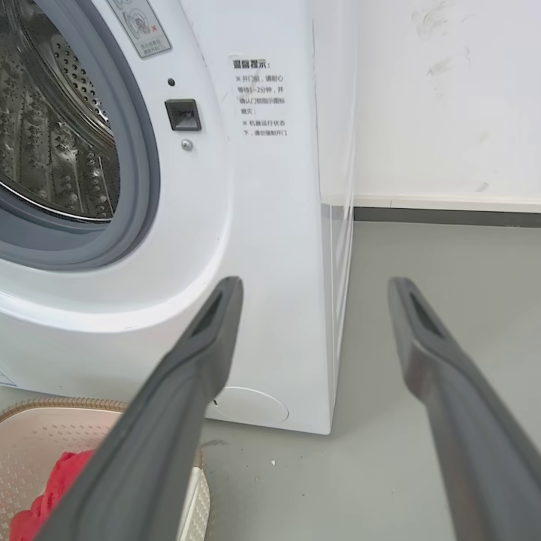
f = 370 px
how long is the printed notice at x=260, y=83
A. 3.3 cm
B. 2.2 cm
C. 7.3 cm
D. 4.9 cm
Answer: D
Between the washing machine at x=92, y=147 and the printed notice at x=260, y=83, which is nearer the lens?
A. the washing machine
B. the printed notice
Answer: B
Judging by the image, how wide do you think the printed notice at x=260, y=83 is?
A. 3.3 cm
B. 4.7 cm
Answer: A
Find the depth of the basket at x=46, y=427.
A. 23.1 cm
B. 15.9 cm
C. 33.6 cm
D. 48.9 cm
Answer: D
